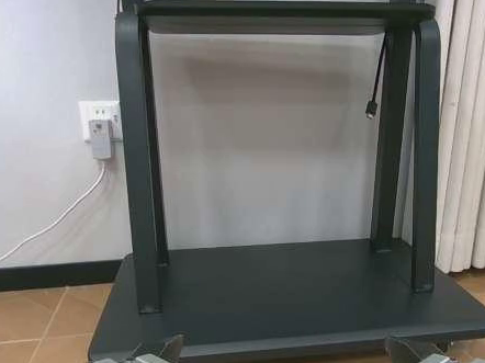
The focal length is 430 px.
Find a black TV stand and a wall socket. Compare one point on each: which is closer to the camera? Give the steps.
Black TV stand: pixel (243, 303), depth ≈ 80.8 cm
Wall socket: pixel (91, 110), depth ≈ 92.8 cm
Comparison: 80.8 < 92.8
Closer to the camera: black TV stand
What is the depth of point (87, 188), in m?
0.995
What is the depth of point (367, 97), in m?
1.031
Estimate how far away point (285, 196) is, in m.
1.090
